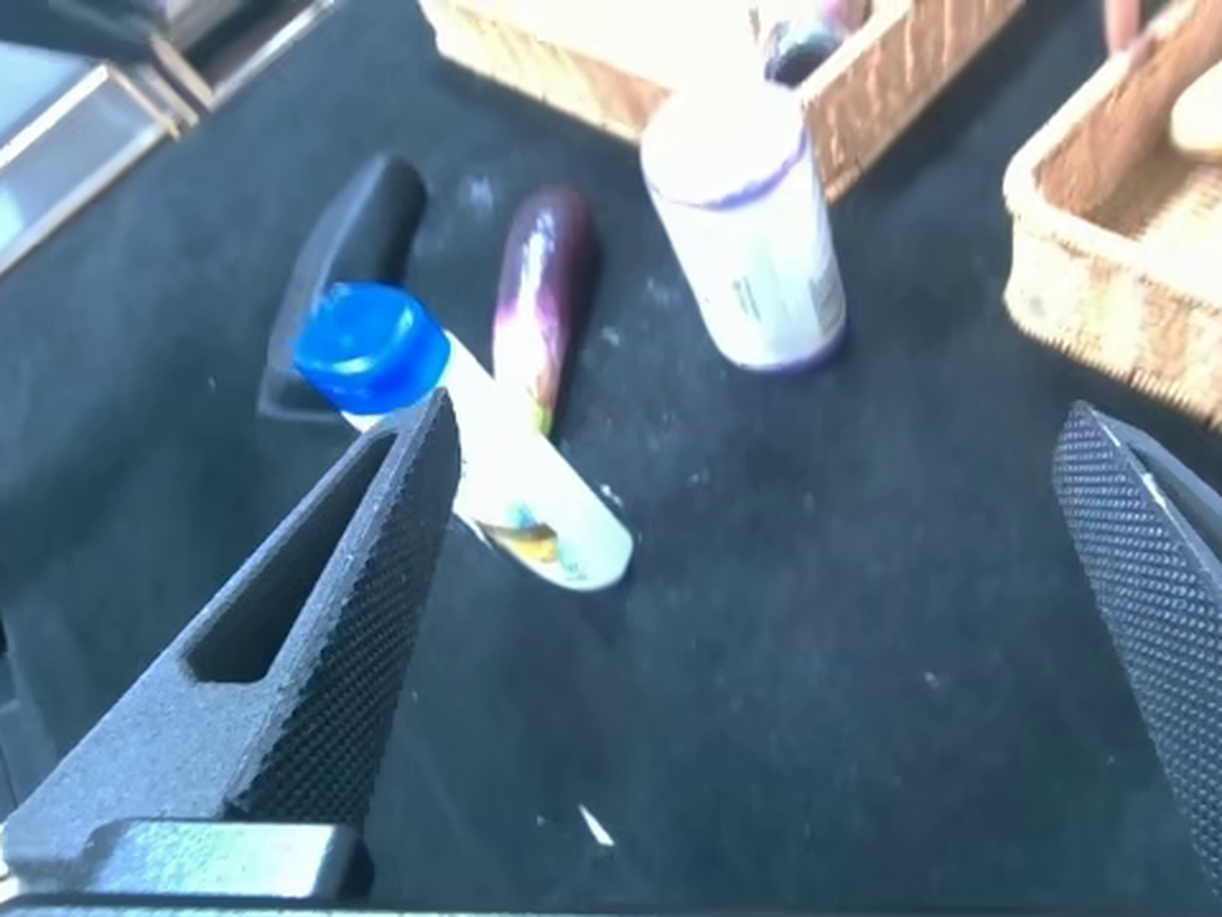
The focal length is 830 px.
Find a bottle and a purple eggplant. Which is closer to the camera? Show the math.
Bottle: at (375, 355), depth ≈ 22.9 cm
Purple eggplant: at (551, 253), depth ≈ 42.8 cm
Comparison: 22.9 < 42.8
Answer: bottle
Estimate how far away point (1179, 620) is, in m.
0.096
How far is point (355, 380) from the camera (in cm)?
23.1
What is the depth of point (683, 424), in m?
0.390
